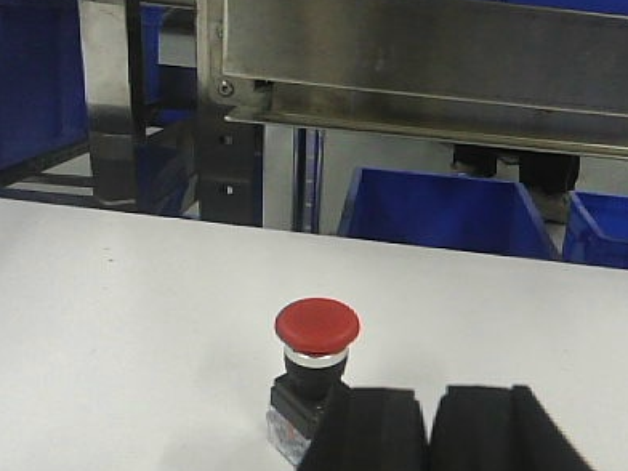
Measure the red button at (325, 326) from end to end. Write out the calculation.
Physical size ≈ 3.7 cm
Edge pixels: (276, 326), (359, 326)
Size in the image = 359 - 276 = 83 px
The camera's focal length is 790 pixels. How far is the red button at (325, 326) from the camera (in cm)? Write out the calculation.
Depth = focal length · physical size / size in the image = 790 · 3.7 / 83 = 35.2 cm
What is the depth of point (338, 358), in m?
0.35
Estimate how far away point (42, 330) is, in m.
0.43
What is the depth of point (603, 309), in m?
0.52
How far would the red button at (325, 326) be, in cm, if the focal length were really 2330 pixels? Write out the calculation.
Depth = focal length · physical size / size in the image = 2330 · 3.7 / 83 = 103.9 cm
